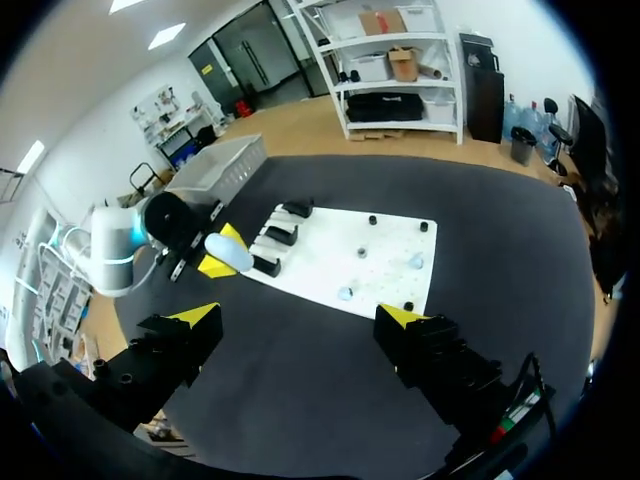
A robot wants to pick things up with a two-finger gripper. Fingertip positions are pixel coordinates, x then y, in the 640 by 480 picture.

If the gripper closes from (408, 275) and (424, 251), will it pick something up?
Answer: Yes

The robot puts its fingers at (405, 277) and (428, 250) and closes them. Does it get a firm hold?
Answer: Yes

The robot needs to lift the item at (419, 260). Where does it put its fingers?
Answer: [[409, 271], [424, 255]]

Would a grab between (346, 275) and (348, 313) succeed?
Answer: Yes

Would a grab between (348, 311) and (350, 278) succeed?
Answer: Yes

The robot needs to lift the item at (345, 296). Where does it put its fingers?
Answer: [[344, 307], [345, 282]]

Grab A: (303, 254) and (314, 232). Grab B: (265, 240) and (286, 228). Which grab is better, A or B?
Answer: B

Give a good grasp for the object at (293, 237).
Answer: [[279, 249], [290, 229]]

